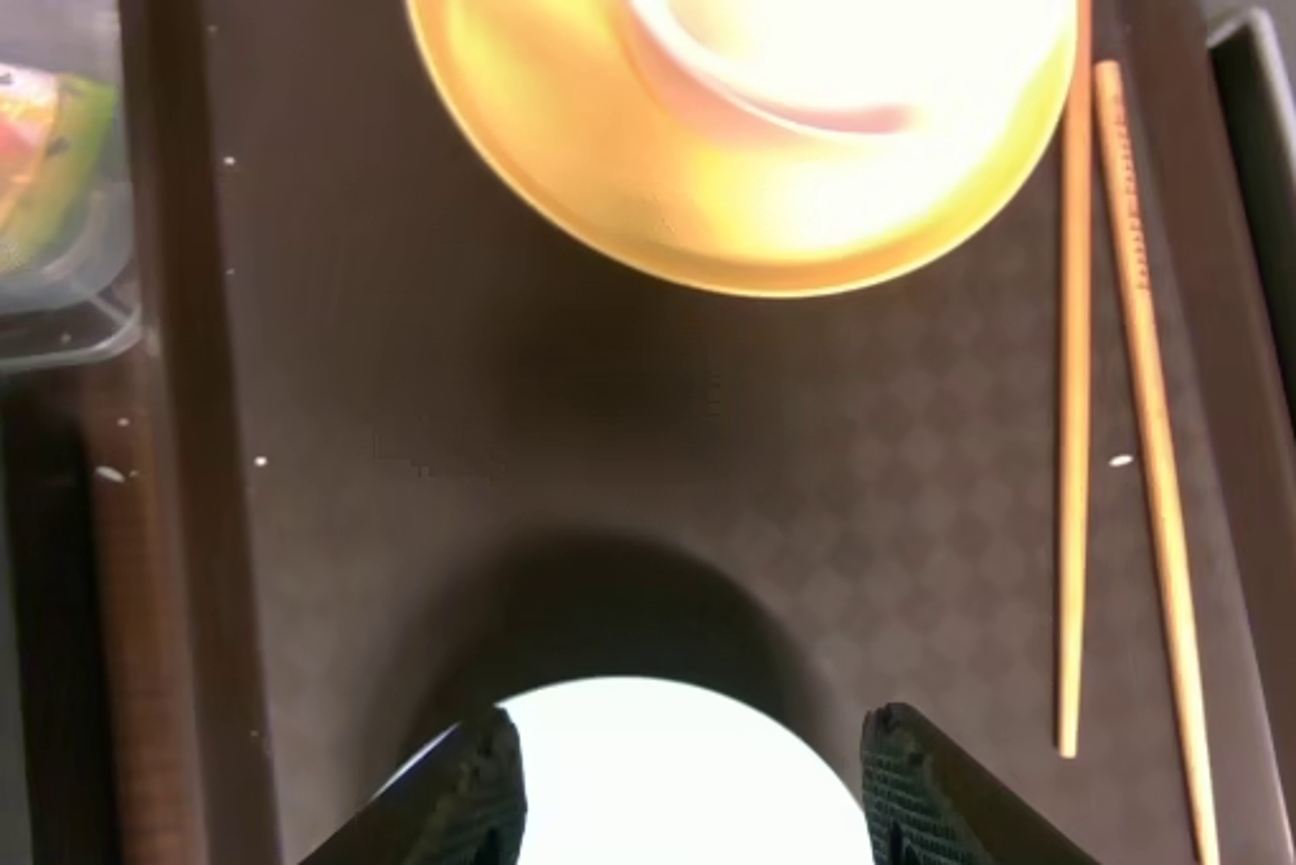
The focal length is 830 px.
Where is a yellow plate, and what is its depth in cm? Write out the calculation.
Position in the image: (772, 219)
Edge pixels: (469, 138), (1037, 164)
Apparent size = √((1037 - 469)² + (164 - 138)²) = 569 px
True size ≈ 15.1 cm
Depth = focal length · true size / apparent size = 830 · 15.1 / 569 = 22.0 cm
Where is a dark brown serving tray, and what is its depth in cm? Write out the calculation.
Position in the image: (536, 468)
Edge pixels: (161, 455), (1292, 455)
Apparent size = 1292 - 161 = 1131 px
True size ≈ 30.4 cm
Depth = focal length · true size / apparent size = 830 · 30.4 / 1131 = 22.3 cm
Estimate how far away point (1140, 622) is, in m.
0.23
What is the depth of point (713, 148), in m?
0.22
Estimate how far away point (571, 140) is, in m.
0.22
